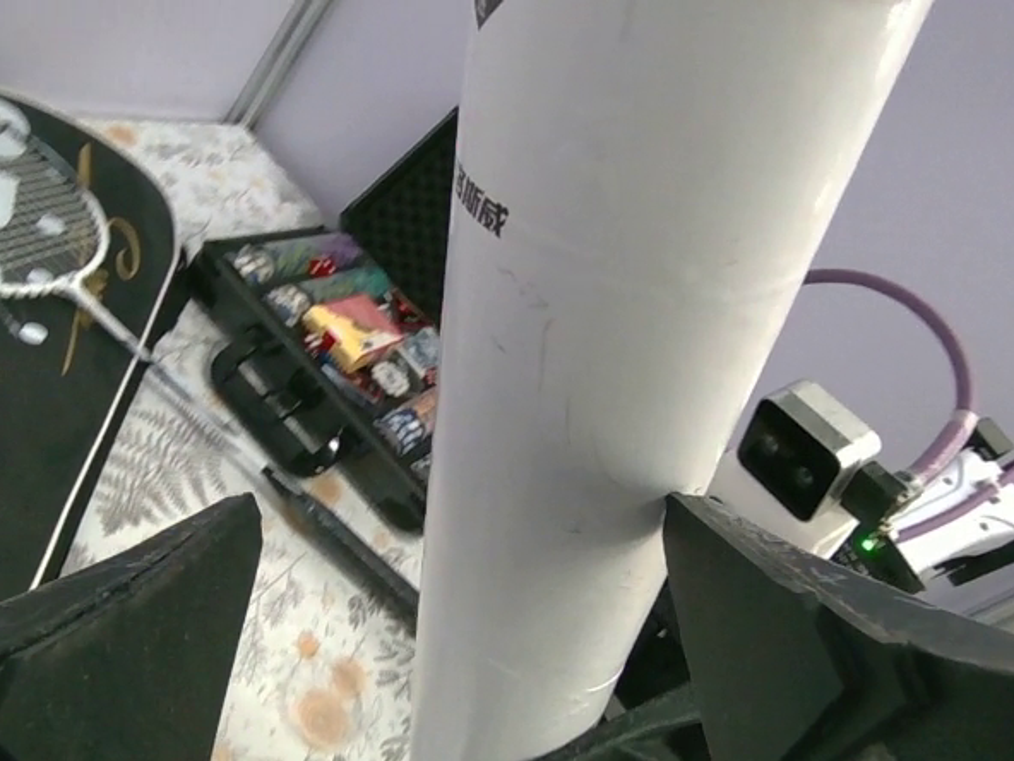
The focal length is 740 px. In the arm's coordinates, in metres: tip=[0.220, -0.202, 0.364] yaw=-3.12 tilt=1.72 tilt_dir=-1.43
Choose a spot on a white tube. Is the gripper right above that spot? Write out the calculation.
White tube: at (668, 119)
Spot straight below the gripper: (462, 511)
Error right in the picture ≈ -0.025 m (as if seen from straight overhead; perspective puts the point's pixel right of the landing spot)
Error up in the picture ≈ 0.000 m
Picture right, in the arm's axes = (cos(yaw), sin(yaw)) = (cos(-3.12), sin(-3.12)) = (-1.000, -0.022)
Picture up, in the arm's axes = (-sin(yaw), cos(yaw)) = (0.022, -1.000)
Move = error right × picture right + error up × picture up = -0.025 × (-1.000, -0.022) + 0.000 × (0.022, -1.000) = (0.025, 0.001) m
New position = tip + move = (0.220, -0.202) + (0.025, 0.001) = (0.245, -0.201) m
Distance to move = √(0.025² + 0.001²) = 0.025 m
Lined up (within 0.02 m)? 0.025 ≥ 0.02, so no
